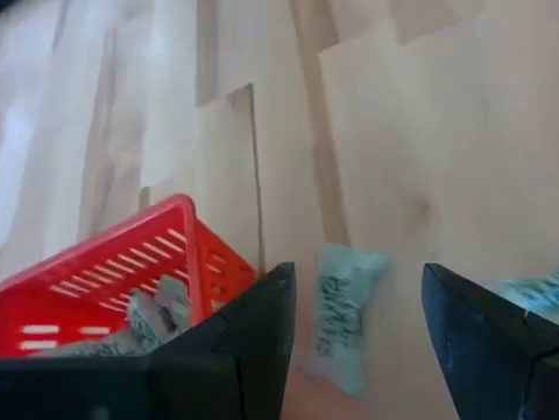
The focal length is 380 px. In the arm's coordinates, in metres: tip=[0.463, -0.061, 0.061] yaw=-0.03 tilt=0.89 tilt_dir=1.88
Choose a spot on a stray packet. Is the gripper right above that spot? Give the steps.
Stray packet: at (352, 268)
Going straight down, the gripper lands at: (397, 312)
Error right in the picture ≈ -0.015 m
Error up in the picture ≈ 0.018 m
Picture right, in the arm's axes = (cos(yaw), sin(yaw)) = (cos(-0.03), sin(-0.03)) = (1.000, -0.030)
Picture up, in the arm's axes = (-sin(yaw), cos(yaw)) = (0.030, 1.000)
Move = error right · picture right + error up · picture up = -0.015 · (1.000, -0.030) + 0.018 · (0.030, 1.000) = (-0.014, 0.018) m
Goal = tip + move = (0.463, -0.061) + (-0.014, 0.018) = (0.449, -0.043) m
Distance to move = √((-0.014)² + 0.018²) = 0.023 m
Lined up (within 0.02 m)? 0.023 ≥ 0.02, so no
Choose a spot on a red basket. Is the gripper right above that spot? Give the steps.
Red basket: at (59, 303)
Going straight down, the gripper lands at: (397, 312)
Error right in the picture ≈ -0.150 m
Error up in the picture ≈ 0.009 m
Picture right, in the arm's axes = (cos(yaw), sin(yaw)) = (cos(-0.03), sin(-0.03)) = (1.000, -0.030)
Picture up, in the arm's axes = (-sin(yaw), cos(yaw)) = (0.030, 1.000)
Move = error right · picture right + error up · picture up = -0.150 · (1.000, -0.030) + 0.009 · (0.030, 1.000) = (-0.150, 0.013) m
Goal = tip + move = (0.463, -0.061) + (-0.150, 0.013) = (0.313, -0.048) m
Distance to move = √((-0.150)² + 0.013²) = 0.151 m
Lined up (within 0.02 m)? 0.151 ≥ 0.02, so no
